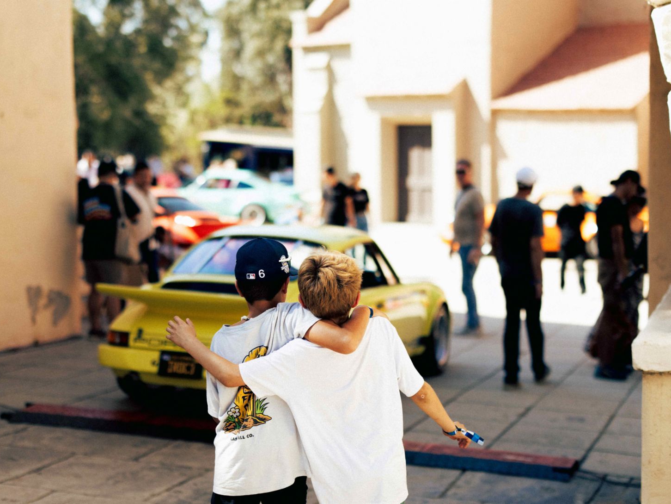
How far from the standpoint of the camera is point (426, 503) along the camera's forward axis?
5176 mm

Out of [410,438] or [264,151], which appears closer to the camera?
[410,438]

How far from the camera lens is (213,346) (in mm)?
3200

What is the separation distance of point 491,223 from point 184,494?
4283mm

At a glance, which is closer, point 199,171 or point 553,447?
point 553,447

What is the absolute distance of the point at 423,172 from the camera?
24517mm

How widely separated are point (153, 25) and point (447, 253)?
78.3 feet

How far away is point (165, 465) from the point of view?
5.82 meters

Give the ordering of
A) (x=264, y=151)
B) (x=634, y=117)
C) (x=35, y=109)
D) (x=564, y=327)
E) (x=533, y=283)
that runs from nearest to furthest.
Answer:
(x=533, y=283) < (x=35, y=109) < (x=564, y=327) < (x=634, y=117) < (x=264, y=151)

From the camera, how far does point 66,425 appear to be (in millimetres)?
6682

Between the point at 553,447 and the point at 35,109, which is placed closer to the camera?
the point at 553,447

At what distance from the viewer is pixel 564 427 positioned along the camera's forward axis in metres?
6.79

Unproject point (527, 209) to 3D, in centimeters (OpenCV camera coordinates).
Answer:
(169, -37, 796)

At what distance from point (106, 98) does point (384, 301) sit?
103 feet

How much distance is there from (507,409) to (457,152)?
638 inches

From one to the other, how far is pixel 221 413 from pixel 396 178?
21933 millimetres

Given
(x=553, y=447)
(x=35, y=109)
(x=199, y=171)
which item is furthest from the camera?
(x=199, y=171)

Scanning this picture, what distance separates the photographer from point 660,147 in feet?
22.9

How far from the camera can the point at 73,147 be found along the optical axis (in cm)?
1007

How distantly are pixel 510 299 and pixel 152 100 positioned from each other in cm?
3408

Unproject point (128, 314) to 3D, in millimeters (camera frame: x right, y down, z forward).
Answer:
(-1583, 480, 6923)

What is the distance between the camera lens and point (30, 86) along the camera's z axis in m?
9.43

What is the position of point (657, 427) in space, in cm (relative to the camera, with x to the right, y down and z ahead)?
(142, 77, 401)
